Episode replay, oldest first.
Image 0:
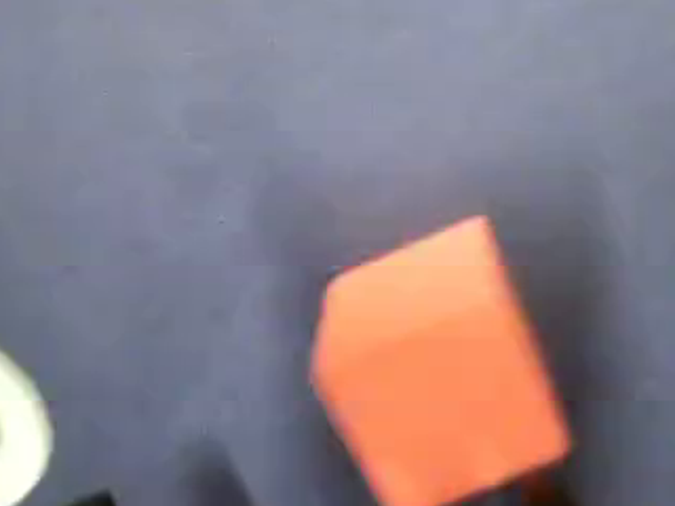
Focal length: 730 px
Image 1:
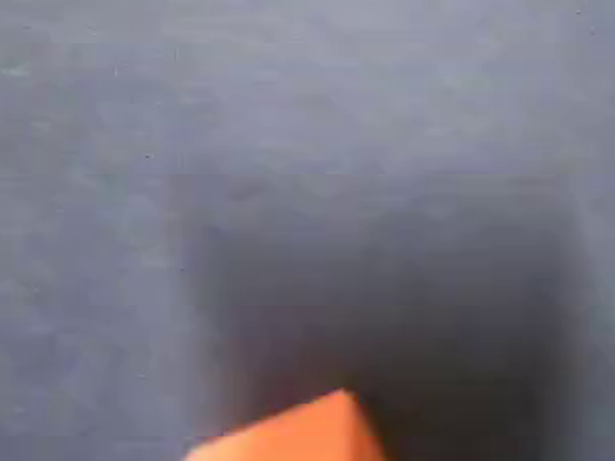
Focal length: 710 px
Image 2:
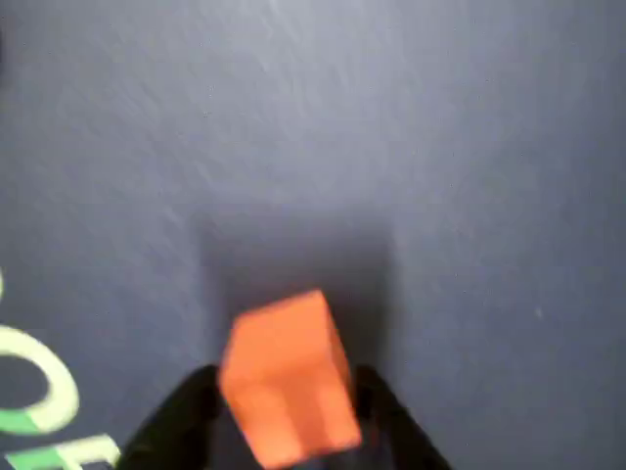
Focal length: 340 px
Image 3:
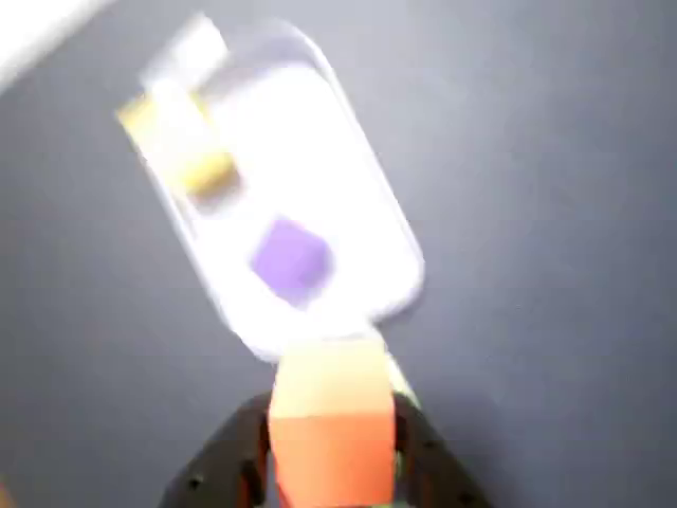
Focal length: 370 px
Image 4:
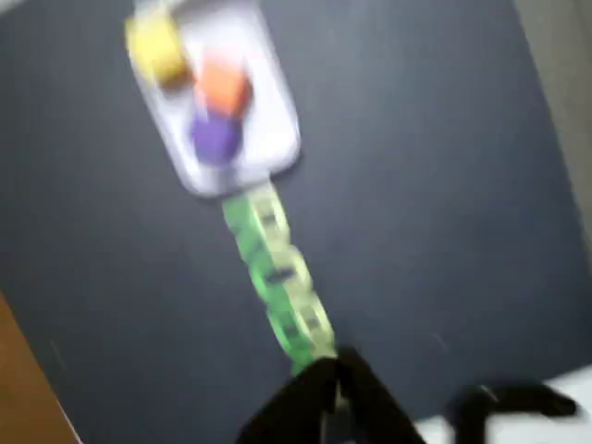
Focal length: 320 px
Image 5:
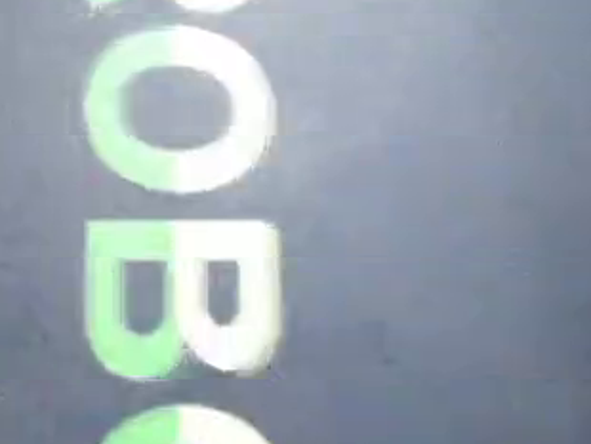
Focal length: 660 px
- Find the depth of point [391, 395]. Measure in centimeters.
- Approximately 14.8 cm
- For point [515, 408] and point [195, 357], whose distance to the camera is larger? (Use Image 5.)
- Point [515, 408]
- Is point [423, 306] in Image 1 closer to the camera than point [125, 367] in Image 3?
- Yes
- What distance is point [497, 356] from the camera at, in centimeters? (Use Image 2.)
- Approximately 9.7 cm
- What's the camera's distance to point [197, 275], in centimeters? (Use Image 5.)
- Approximately 13.7 cm
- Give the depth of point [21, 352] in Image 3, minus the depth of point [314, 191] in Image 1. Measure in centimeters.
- 11.1 cm
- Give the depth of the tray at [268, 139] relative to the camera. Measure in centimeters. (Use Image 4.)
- Approximately 22.0 cm
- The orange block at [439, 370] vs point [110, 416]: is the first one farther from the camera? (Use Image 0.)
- No
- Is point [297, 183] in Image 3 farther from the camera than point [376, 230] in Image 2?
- Yes
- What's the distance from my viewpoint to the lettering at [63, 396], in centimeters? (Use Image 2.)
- Approximately 9.9 cm
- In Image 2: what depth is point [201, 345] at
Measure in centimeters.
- Approximately 9.4 cm
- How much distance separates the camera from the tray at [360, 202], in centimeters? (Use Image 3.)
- Approximately 16.4 cm
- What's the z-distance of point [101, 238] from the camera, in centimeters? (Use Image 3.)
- Approximately 18.8 cm
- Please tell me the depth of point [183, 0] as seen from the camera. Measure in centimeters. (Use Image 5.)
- Approximately 14.2 cm
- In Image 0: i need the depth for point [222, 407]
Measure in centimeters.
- Approximately 11.7 cm
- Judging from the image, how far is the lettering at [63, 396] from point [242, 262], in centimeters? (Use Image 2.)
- Approximately 7.0 cm
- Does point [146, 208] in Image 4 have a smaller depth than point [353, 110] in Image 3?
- No
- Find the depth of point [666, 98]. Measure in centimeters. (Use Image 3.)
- Approximately 14.0 cm
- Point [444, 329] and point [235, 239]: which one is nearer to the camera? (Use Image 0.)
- Point [444, 329]
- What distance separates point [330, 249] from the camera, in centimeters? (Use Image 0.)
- Approximately 10.3 cm
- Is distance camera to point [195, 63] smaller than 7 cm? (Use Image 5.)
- No
